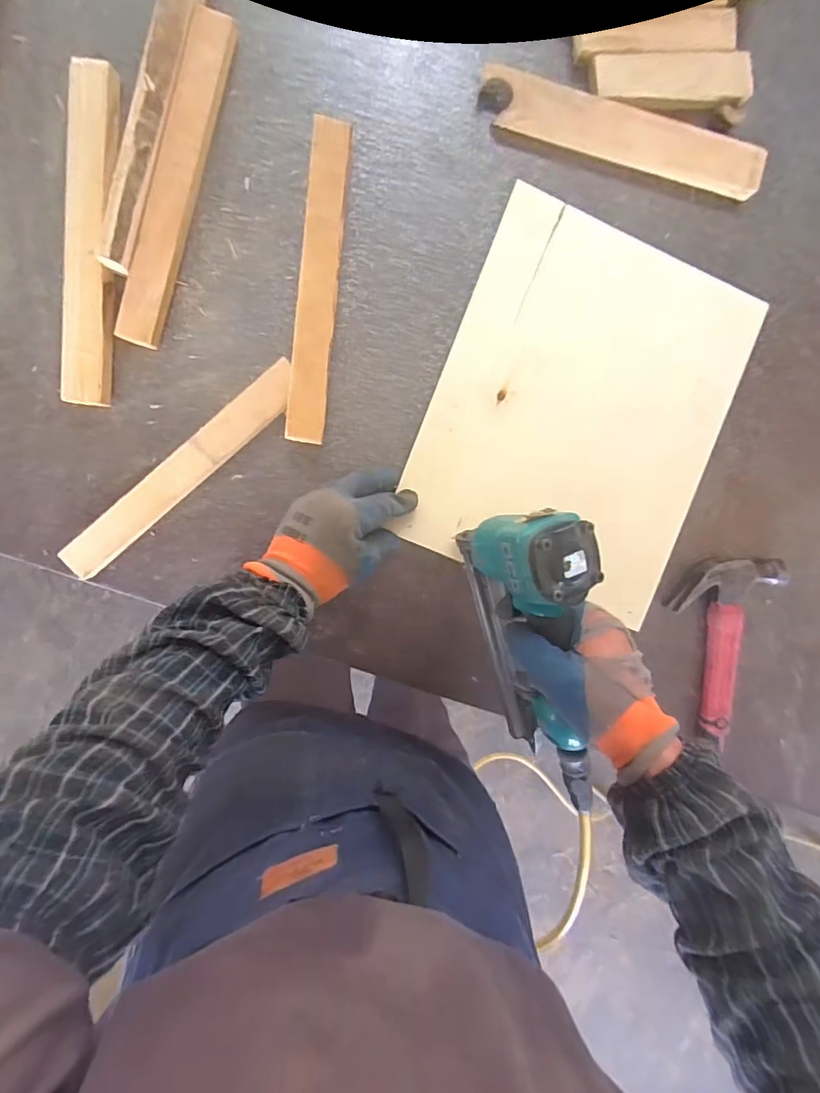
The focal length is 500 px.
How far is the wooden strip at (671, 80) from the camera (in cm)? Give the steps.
Edge pixels: (591, 83), (753, 78)
Actual span ≈ 15.7 cm
Span in pixels = sqrt((753 - 591)^2 + (83 - 78)^2) = 162 px
Distance = focal length * actual span / span in pixels = 500 * 15.7 / 162 = 48.5 cm
